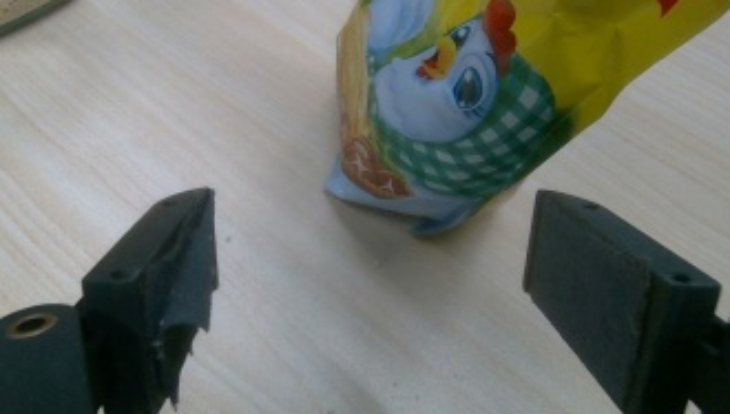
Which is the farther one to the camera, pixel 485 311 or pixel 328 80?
pixel 328 80

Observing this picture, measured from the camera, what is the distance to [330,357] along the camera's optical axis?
0.504 feet

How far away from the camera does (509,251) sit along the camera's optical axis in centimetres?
19.2

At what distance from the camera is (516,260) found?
0.190m

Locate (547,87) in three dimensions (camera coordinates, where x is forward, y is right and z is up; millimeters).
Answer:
(105, 39, 26)

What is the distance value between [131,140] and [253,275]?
7.5cm

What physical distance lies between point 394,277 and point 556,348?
0.197 ft

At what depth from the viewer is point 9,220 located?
6.04 inches

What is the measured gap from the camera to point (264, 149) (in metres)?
0.193

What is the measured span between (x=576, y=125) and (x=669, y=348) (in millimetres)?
56

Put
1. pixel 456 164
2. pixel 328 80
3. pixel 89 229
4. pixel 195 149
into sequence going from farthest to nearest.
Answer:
pixel 328 80, pixel 195 149, pixel 89 229, pixel 456 164

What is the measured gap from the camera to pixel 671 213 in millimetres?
224

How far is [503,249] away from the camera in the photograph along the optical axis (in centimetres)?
19.2

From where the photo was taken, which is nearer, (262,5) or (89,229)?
(89,229)

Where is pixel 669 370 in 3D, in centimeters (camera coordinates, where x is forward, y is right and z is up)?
(7.3, 4.3, -2.3)

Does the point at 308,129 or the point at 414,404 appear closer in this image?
the point at 414,404

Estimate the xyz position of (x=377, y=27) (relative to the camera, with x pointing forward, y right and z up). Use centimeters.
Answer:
(15.1, 0.4, 5.7)

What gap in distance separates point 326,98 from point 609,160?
13.6cm

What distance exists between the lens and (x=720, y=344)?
7.0 cm

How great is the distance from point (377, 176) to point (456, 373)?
0.226 feet

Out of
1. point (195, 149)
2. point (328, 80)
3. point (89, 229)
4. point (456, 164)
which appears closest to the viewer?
point (456, 164)

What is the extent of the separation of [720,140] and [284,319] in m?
0.246

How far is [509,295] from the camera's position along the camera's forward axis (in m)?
0.181
